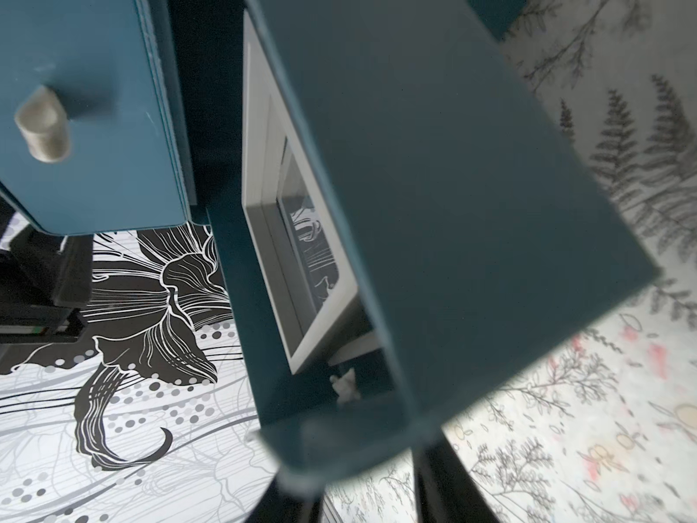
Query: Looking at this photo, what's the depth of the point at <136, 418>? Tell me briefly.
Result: 56.3 cm from the camera.
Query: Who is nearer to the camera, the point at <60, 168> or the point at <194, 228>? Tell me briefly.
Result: The nearer one is the point at <60, 168>.
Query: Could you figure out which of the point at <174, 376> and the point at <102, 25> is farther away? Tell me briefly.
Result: The point at <174, 376> is further away.
